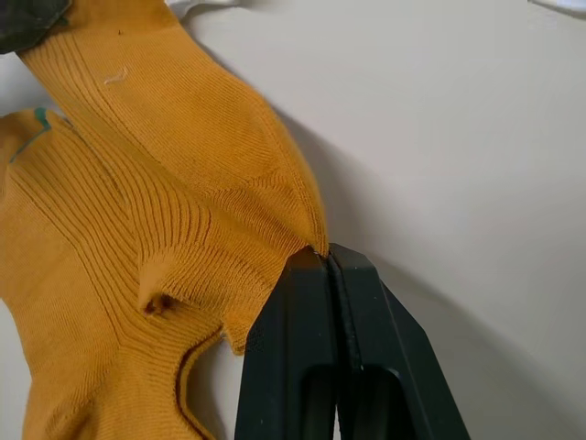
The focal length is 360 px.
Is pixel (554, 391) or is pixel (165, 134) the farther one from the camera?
Pixel (165, 134)
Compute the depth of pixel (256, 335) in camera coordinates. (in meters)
0.064 metres
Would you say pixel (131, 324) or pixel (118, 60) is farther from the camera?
Pixel (118, 60)
